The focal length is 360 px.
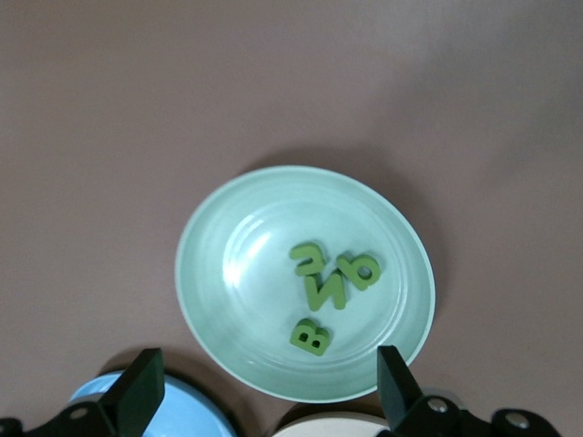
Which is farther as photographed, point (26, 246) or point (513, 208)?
point (26, 246)

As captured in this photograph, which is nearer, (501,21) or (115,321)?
(501,21)

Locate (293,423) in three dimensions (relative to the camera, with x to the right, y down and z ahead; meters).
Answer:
(0.002, 0.183, 0.322)

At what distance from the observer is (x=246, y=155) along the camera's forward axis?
287 millimetres

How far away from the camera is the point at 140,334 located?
35.3 cm

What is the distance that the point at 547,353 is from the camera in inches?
10.64

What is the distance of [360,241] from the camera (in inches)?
10.75

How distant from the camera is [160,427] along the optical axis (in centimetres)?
36.2

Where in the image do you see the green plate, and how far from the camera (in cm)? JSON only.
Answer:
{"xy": [237, 236], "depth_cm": 28.6}

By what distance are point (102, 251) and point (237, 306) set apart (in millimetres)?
143

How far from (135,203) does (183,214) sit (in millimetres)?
46

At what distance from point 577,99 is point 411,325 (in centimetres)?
18.5

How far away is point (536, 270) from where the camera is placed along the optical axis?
259mm

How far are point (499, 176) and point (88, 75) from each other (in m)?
0.329

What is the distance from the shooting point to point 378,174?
0.269 m

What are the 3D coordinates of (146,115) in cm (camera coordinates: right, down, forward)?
(-11.9, -8.5, 29.9)

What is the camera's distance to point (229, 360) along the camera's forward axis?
0.289 meters
